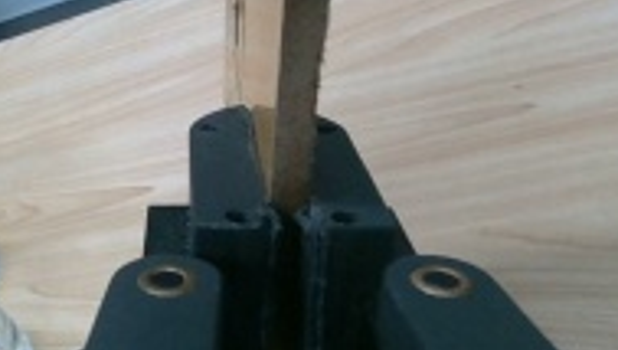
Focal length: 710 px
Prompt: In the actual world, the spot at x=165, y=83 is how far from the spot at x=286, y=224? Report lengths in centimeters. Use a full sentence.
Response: The vector from the spot at x=165, y=83 to the spot at x=286, y=224 has a length of 33.2 cm.

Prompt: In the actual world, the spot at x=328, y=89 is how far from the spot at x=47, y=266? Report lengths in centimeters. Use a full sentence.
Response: The vector from the spot at x=328, y=89 to the spot at x=47, y=266 has a length of 16.2 cm.

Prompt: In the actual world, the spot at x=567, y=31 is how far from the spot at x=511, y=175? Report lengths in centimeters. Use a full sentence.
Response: The vector from the spot at x=567, y=31 to the spot at x=511, y=175 has a length of 7.8 cm.

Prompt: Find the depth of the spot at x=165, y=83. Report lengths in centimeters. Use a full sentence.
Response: In this image, the depth of the spot at x=165, y=83 is roughly 40.0 cm.

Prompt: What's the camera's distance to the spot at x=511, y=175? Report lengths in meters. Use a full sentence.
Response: The z-distance from the camera to the spot at x=511, y=175 is 0.278 m.

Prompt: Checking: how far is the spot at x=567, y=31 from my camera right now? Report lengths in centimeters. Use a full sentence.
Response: The spot at x=567, y=31 appears at a camera distance of 31.5 cm.

